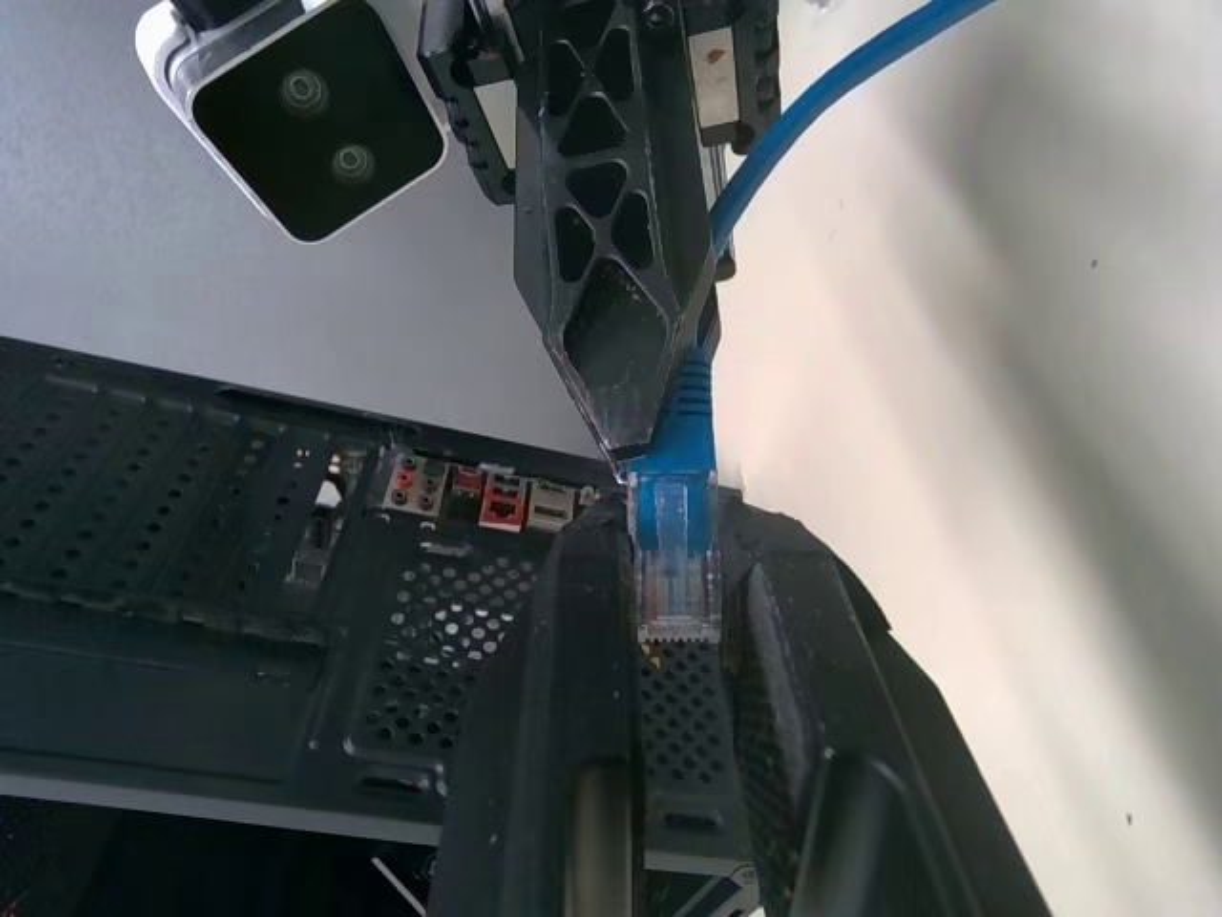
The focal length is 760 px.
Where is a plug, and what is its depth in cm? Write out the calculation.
Position in the image: (674, 553)
Edge pixels: (628, 496), (714, 493)
Span in the image = √((714 − 628)² + (496 − 493)²) = 86 px
Physical span ≈ 1.1 cm
Distance = focal length × physical span ÷ span in the image = 760 × 1.1 ÷ 86 = 9.7 cm
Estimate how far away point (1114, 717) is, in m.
0.151
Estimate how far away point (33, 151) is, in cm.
68.4
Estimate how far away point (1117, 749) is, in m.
0.149
